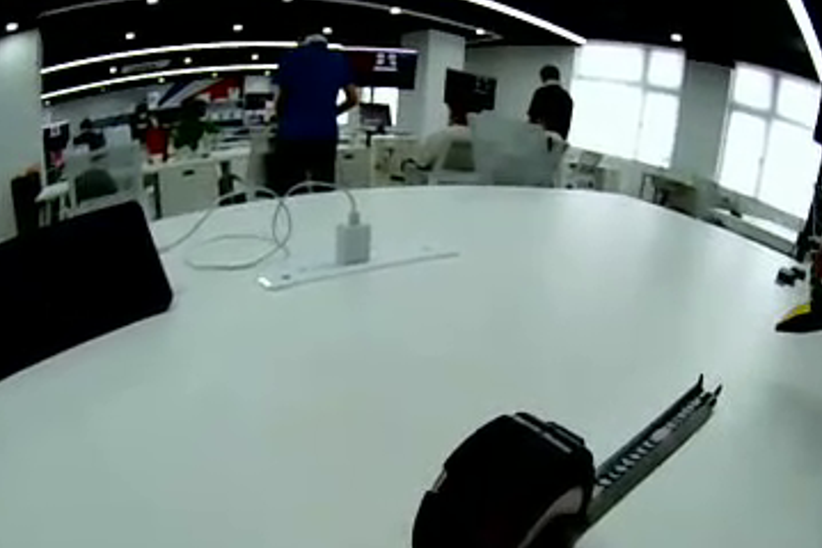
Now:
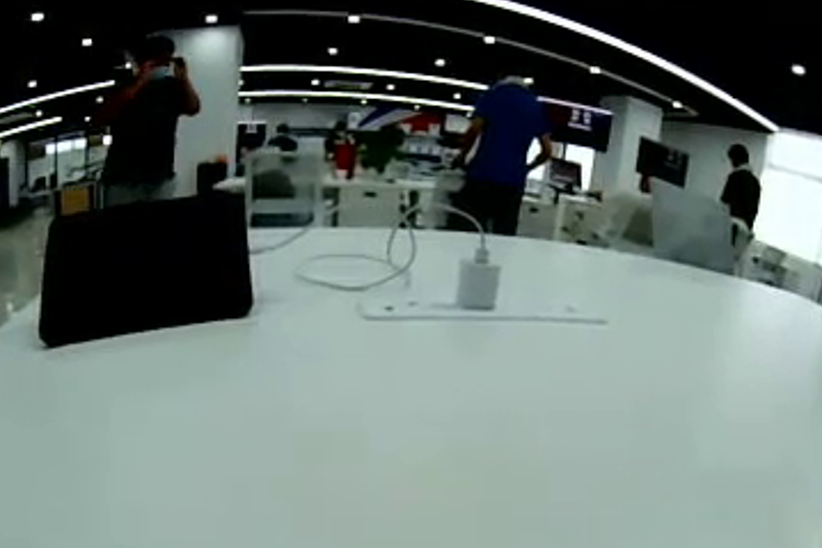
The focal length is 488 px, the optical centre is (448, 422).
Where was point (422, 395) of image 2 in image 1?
[353, 337]
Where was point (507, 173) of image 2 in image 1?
[320, 128]
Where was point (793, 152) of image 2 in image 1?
[602, 61]
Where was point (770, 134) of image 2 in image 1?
[577, 47]
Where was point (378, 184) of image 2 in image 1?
[194, 161]
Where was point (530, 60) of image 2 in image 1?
[328, 10]
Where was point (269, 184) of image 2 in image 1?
[90, 184]
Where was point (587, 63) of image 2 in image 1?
[387, 5]
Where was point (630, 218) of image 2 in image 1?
[448, 150]
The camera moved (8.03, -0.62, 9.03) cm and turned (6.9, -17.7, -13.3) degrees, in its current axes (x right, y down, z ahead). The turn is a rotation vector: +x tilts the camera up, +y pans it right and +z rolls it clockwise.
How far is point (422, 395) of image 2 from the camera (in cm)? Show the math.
In image 1: (353, 337)
Lens distortion: small
Corrected for the turn = (353, 337) rotated by (-6.9, 17.7, 13.3) degrees = (519, 395)
Disparity in x = 519 - 422 = 97 px
Pixels from centre = 519 - 448 = 71 px
Depth = (focal length × move right - pixels from centre × move ahead) / disparity = (488 × 8.03 - 71 × 9.03) / 97 = (3918.64 - 641.13) / 97 = 3277.51 / 97 = 33.8 cm
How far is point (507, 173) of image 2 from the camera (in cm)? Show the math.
In image 1: (320, 128)
Lens distortion: too large to triangulate
Estimated depth ≈ 275.2 cm
